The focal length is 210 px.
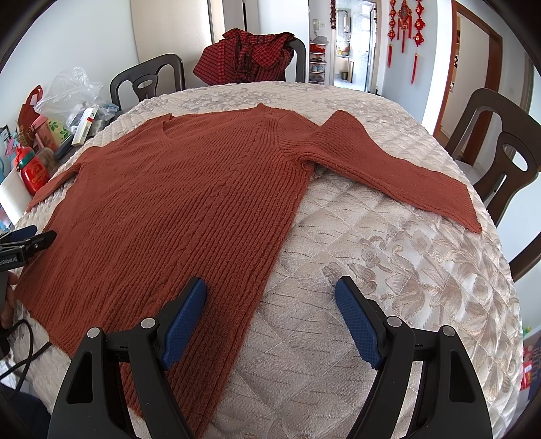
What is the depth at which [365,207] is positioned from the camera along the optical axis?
0.16 metres

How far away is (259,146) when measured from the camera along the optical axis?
0.21 metres

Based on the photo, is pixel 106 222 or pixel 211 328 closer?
pixel 211 328

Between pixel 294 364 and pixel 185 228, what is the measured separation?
114mm

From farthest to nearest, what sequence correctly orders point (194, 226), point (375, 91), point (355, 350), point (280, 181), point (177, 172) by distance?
1. point (375, 91)
2. point (177, 172)
3. point (280, 181)
4. point (194, 226)
5. point (355, 350)

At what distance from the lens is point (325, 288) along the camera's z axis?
0.386ft

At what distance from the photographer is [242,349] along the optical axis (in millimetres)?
97

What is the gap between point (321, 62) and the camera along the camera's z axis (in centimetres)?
228.4

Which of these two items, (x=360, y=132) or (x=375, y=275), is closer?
(x=375, y=275)

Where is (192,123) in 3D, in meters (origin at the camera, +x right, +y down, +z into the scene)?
(-0.125, -0.168, 0.291)

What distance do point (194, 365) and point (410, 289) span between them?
138 mm

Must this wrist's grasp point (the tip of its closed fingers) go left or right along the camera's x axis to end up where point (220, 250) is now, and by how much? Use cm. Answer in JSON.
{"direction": "left", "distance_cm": 3.2}

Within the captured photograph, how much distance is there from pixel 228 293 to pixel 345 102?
1.426 ft

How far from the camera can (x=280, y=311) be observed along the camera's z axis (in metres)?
0.11

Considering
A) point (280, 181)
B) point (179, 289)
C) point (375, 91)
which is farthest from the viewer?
point (375, 91)

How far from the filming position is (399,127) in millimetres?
277

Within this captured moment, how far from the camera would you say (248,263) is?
0.12m

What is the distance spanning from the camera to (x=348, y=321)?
90 millimetres

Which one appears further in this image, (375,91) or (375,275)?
(375,91)

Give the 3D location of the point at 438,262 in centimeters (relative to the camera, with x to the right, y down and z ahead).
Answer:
(13.2, 2.7, 12.0)

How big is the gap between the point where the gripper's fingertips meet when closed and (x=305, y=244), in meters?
0.04

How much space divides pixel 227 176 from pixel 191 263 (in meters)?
0.09

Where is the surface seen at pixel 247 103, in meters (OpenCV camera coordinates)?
(-0.042, -0.239, 0.351)

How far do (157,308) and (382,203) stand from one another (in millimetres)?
188

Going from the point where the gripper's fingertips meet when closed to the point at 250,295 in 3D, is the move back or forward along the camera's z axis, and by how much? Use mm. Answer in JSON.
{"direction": "back", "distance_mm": 18}

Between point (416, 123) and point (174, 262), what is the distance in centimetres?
47.4

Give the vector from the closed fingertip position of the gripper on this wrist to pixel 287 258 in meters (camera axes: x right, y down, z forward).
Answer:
(0.011, -0.016, 0.004)
